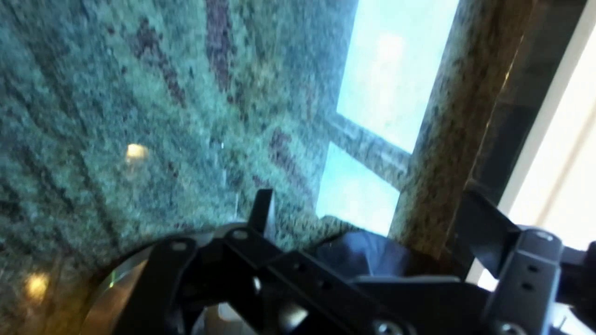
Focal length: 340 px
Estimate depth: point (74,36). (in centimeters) Around 21.9 cm.
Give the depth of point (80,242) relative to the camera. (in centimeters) Around 27.3 cm.
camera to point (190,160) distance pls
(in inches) Around 11.1 in.
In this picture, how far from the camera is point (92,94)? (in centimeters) Around 23.5 cm.
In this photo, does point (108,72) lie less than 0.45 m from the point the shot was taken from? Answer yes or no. Yes.
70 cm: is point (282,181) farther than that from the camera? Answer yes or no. No.
